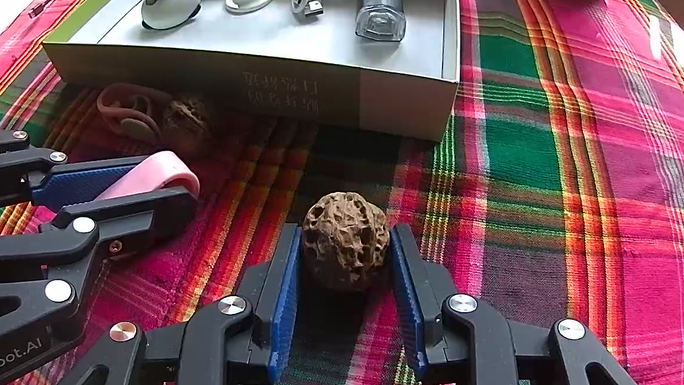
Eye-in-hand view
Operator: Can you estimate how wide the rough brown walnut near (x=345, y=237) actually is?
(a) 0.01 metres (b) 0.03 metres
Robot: b
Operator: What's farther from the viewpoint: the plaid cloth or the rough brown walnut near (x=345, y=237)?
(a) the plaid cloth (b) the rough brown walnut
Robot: a
